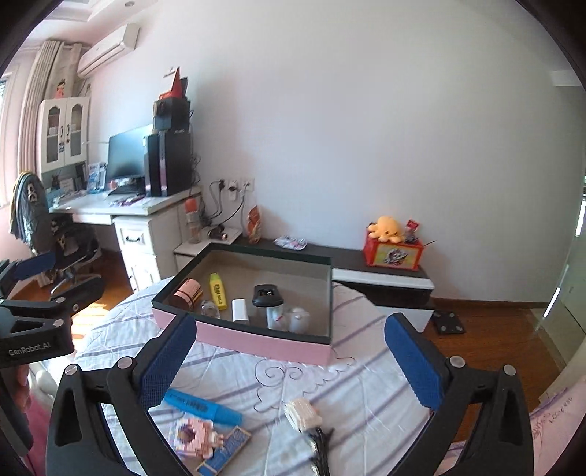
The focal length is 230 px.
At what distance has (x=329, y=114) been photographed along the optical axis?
111.5 cm

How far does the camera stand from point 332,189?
4.254 ft

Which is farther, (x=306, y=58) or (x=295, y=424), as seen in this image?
(x=306, y=58)

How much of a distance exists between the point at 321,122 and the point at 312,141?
12.4cm

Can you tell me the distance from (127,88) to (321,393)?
2.268 metres

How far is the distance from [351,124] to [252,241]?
934mm

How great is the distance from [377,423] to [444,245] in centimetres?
149.9

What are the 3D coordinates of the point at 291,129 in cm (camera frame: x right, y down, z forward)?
(1.6, -71.0, 118.4)

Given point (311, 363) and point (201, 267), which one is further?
point (201, 267)

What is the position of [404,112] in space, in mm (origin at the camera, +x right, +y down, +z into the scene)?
(686, -821, 1028)

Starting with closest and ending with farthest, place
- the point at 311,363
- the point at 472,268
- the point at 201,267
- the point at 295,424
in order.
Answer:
the point at 295,424 < the point at 311,363 < the point at 201,267 < the point at 472,268

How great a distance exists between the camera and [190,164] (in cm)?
127.1

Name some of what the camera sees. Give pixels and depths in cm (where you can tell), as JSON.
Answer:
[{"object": "blue highlighter", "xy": [203, 401], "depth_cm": 21.3}, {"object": "black remote", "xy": [267, 295]}, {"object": "pink box", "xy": [256, 339], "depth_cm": 29.0}]

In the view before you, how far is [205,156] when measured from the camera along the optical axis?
1319 mm

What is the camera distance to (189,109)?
3.646ft

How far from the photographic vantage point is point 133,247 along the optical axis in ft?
3.372

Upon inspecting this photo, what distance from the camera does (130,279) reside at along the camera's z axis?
1145 millimetres

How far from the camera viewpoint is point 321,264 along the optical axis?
0.488 meters
